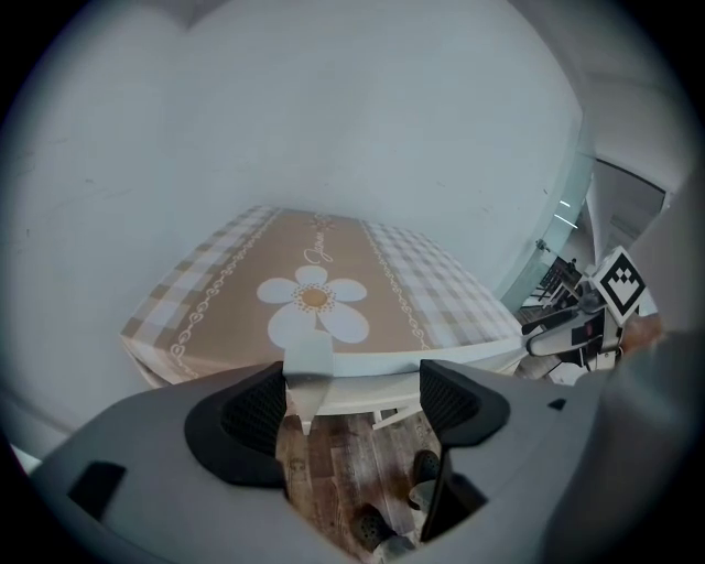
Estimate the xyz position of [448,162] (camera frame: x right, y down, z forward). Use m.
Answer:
(0.439, -0.563, 0.621)

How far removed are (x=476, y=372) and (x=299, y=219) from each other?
561mm

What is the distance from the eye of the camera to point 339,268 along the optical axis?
332 millimetres

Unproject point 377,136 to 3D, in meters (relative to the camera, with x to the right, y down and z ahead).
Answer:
(0.086, -0.574, 0.526)

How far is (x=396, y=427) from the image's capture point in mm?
680

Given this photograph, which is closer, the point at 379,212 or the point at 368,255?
the point at 368,255

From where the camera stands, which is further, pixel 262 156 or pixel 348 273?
pixel 262 156

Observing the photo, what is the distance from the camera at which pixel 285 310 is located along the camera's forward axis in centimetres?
21.5

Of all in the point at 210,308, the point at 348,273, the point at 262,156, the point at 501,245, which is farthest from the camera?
the point at 501,245

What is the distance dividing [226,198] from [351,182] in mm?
536

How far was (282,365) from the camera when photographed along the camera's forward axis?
0.077 metres

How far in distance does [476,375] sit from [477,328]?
11.65 inches

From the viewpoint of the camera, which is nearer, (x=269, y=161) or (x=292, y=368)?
(x=292, y=368)

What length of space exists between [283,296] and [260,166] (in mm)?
608

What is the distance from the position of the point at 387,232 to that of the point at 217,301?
1.830 feet

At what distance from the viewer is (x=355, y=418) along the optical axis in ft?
2.276

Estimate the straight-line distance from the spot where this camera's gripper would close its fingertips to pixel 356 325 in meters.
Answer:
0.116

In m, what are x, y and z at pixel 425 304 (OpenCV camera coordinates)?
(0.134, 0.043, 0.302)

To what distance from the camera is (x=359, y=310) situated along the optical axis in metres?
0.251

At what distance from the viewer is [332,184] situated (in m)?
0.619

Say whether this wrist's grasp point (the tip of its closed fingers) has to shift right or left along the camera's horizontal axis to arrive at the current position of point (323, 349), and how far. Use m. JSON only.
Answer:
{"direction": "left", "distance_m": 0.024}

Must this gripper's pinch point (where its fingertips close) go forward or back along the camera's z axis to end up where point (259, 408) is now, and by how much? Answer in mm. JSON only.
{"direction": "back", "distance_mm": 55}

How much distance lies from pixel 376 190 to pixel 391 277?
0.496 m

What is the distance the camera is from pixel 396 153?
1.896ft

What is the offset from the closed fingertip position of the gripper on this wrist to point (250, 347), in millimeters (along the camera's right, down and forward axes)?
(-124, 19, 50)

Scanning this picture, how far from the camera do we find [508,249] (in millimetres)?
1042

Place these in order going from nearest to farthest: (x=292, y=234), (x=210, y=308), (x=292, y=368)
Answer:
(x=292, y=368) < (x=210, y=308) < (x=292, y=234)
